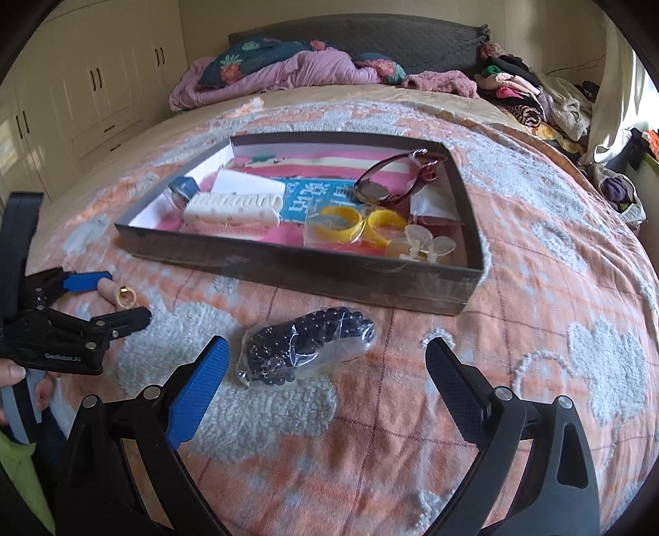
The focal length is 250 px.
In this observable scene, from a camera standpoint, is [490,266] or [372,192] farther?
[372,192]

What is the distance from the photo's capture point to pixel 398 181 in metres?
0.256

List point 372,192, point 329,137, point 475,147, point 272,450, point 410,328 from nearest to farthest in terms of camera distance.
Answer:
1. point 272,450
2. point 410,328
3. point 372,192
4. point 329,137
5. point 475,147

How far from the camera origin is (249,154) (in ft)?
1.101

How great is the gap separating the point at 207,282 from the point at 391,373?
0.141 meters

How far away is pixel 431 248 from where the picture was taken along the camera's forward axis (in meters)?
0.139

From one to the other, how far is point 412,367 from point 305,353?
59mm

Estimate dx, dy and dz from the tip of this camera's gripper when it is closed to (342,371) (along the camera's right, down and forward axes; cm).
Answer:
(0.7, 1.8, 0.2)

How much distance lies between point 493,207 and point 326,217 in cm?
17.6

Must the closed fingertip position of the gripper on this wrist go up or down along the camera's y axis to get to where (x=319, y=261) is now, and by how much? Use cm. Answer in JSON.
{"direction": "up", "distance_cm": 4.2}

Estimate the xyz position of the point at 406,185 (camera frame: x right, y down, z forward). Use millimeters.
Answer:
(84, -90, 249)

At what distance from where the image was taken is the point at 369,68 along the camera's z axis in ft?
3.554

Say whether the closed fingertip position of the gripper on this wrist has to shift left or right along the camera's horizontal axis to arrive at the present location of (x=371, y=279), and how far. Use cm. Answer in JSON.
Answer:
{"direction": "right", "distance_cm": 2.3}

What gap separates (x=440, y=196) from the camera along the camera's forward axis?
19.1 cm

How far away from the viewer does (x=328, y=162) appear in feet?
0.977

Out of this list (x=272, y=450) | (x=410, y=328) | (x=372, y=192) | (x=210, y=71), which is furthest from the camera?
(x=210, y=71)

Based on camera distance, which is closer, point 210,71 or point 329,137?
point 329,137

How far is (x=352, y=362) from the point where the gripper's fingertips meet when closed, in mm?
20

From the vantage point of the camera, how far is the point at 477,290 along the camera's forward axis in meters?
0.149

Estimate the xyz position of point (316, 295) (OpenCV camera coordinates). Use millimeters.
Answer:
(-7, 16, 163)

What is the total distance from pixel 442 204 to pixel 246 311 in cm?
16.6

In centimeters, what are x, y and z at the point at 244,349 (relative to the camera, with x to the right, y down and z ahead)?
(-4.3, 4.1, 12.2)

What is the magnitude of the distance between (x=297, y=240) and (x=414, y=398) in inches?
5.38

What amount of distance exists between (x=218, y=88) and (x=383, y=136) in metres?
1.471

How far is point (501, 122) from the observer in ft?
1.860

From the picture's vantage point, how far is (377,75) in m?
1.099
